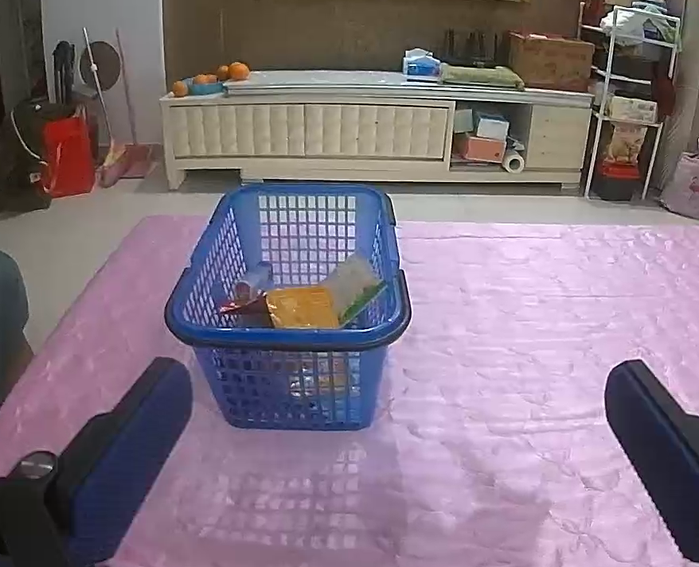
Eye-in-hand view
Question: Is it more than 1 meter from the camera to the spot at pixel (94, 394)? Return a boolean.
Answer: false

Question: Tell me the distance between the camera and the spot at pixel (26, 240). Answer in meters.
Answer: around 1.52 meters

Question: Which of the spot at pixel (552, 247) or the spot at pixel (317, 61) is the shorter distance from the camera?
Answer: the spot at pixel (552, 247)

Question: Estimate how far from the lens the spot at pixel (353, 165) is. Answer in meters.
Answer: around 1.83 meters

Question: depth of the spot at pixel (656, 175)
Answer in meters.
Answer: around 1.77 meters

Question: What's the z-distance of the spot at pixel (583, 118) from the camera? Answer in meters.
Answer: around 1.70 meters

